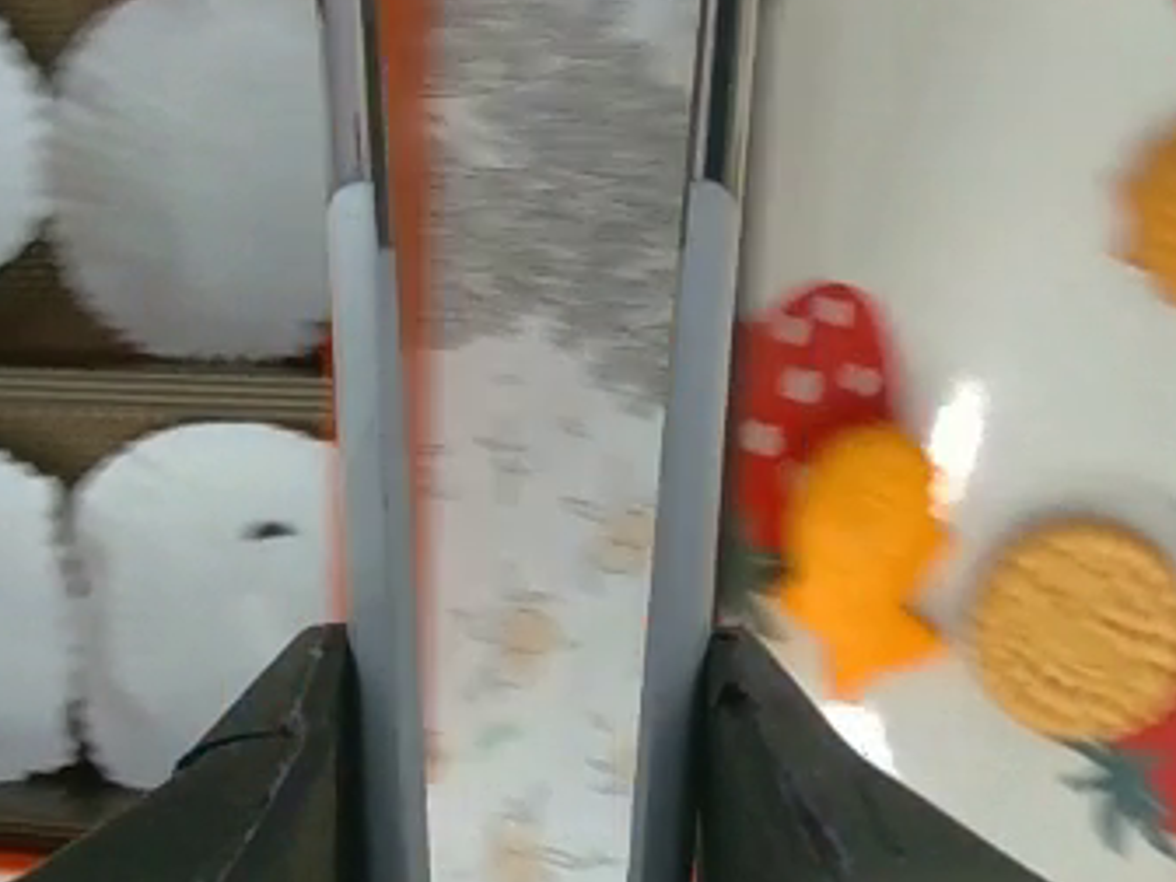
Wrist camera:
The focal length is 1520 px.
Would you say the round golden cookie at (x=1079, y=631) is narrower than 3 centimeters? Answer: no
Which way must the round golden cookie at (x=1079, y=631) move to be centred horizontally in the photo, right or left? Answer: left
